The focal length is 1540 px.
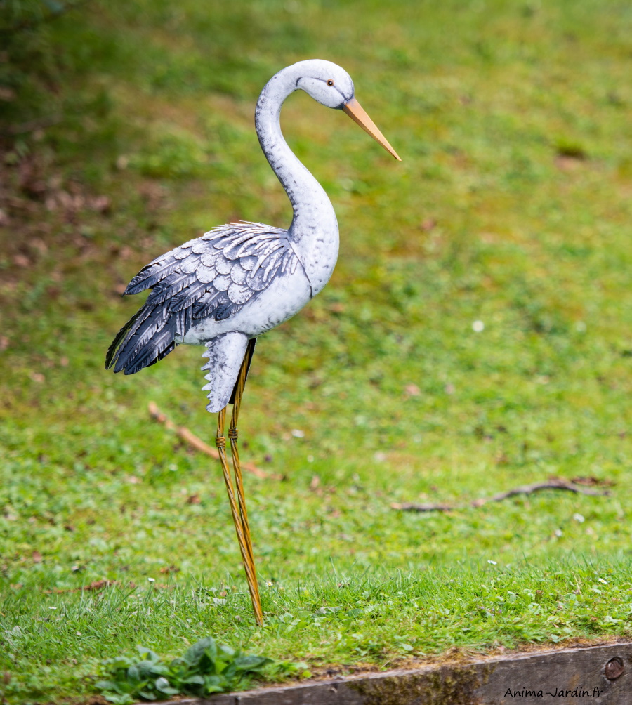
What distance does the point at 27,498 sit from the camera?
11.0 metres

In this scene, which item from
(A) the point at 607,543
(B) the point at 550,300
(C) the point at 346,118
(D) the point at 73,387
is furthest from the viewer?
(C) the point at 346,118

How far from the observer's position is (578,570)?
8.40 m

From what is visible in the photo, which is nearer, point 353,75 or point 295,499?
point 295,499

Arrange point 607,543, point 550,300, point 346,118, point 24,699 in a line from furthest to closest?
point 346,118, point 550,300, point 607,543, point 24,699

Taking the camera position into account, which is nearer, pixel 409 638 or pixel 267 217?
pixel 409 638

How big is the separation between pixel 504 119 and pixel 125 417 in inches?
370

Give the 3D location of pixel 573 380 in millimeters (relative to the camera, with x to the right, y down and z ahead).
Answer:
(2466, 272, 14773)

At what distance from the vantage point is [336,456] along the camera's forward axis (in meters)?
13.0

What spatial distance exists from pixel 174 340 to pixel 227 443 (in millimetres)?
6387

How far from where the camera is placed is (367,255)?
16.7 meters

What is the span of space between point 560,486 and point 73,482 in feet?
12.3

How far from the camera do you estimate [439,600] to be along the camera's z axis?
25.0 feet

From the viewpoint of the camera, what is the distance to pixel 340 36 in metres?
22.6

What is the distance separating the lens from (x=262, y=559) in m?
10.1

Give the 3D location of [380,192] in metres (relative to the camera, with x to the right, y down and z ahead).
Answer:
(0.76, -1.89, 18.12)

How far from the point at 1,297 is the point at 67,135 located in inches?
134

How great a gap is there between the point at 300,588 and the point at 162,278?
2.07m

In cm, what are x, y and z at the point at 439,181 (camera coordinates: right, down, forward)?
(151, -208, 1877)

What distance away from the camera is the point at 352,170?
18.5 metres

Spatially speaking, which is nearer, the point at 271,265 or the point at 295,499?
the point at 271,265

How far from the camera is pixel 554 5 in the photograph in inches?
1016

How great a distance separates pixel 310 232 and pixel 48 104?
11618mm
